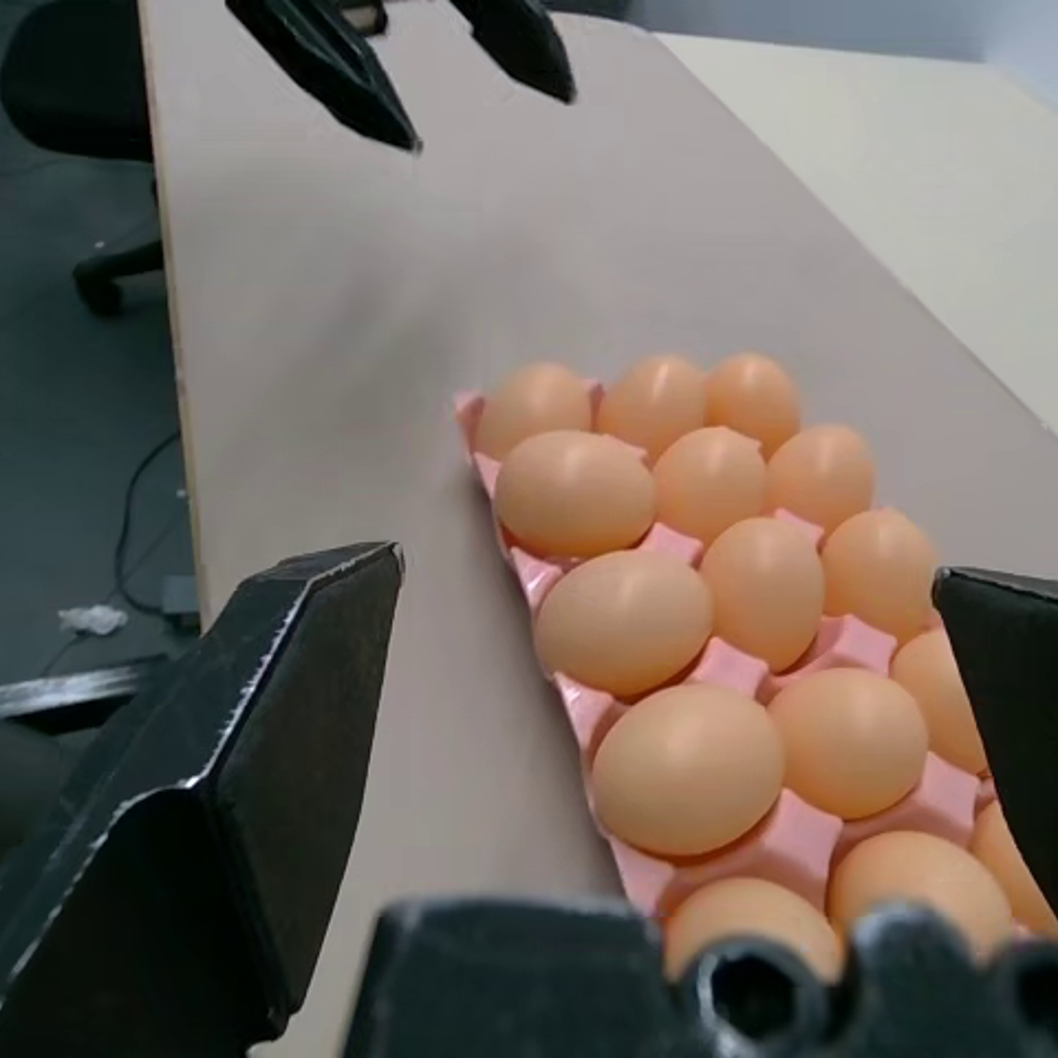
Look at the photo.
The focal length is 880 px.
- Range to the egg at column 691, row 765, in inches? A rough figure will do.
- ~8 inches
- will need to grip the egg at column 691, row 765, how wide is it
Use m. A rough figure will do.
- ~0.05 meters
